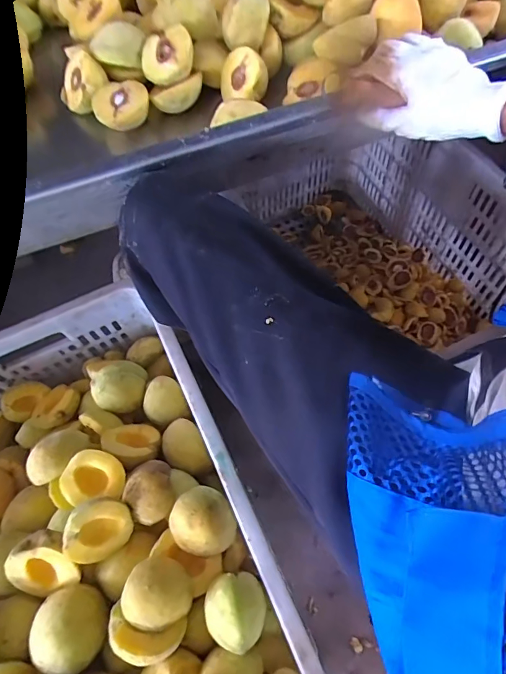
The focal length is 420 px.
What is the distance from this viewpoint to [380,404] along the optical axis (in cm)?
29.7

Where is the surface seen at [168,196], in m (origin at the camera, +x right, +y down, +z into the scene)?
(-0.071, -0.119, 0.356)

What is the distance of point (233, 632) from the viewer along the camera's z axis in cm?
35.6

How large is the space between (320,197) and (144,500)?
2.367ft

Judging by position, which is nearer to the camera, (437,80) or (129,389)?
(437,80)

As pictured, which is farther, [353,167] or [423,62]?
[353,167]

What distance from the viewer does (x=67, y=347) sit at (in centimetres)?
58.0

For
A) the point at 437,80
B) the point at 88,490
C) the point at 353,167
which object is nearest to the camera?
the point at 437,80

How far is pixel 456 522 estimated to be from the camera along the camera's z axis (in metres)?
0.198

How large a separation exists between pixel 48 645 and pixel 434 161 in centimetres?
75.4

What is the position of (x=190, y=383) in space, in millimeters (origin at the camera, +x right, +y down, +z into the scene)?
(-70, 52, 473)

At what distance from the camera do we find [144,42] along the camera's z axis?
473mm

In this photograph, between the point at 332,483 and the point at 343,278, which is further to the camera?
the point at 343,278

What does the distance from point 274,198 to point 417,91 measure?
19.49 inches

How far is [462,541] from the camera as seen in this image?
19.1cm

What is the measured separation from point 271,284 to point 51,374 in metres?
0.418

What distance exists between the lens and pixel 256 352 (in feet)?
1.042

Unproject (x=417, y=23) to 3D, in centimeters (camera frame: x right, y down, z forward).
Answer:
(17.3, -33.1, 44.4)

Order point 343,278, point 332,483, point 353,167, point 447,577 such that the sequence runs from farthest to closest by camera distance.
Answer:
point 353,167 > point 343,278 > point 332,483 > point 447,577

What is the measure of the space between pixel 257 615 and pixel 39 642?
19.4 cm

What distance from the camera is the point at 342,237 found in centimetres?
84.3

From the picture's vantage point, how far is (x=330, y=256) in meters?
0.822

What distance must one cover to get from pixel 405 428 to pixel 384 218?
661 mm
